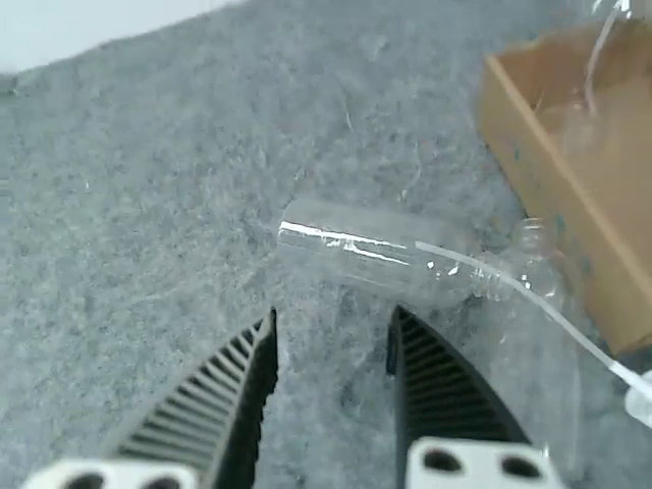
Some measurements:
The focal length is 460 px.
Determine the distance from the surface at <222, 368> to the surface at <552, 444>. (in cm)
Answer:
about 15.5 centimeters
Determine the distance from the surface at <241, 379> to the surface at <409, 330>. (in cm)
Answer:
about 4.6 centimeters
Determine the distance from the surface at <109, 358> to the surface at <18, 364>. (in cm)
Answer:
about 5.5 centimeters
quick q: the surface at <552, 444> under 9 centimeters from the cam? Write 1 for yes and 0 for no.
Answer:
0
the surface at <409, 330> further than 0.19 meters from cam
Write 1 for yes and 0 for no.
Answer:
0
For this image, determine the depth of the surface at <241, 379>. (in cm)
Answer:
about 9.8 centimeters
